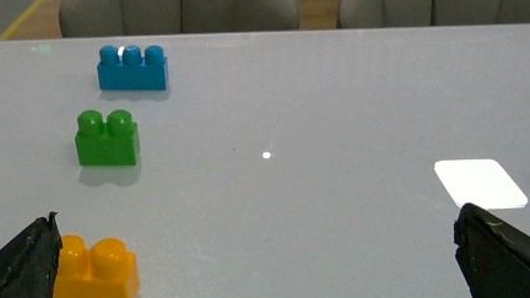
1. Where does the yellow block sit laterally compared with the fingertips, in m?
left by 0.087 metres
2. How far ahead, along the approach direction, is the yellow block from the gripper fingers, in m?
0.176 metres
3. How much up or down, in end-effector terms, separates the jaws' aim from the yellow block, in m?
down by 0.225 metres
